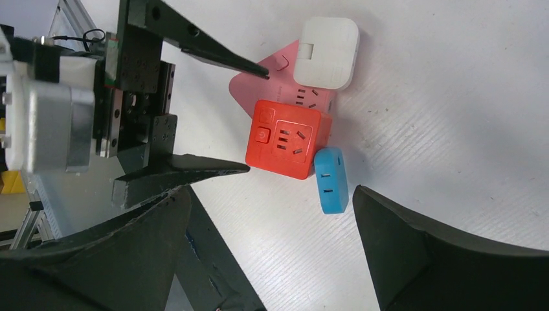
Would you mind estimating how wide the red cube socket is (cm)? 6.3 centimeters
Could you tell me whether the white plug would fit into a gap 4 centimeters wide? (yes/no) no
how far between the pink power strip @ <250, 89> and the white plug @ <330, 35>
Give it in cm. 10.0 centimeters
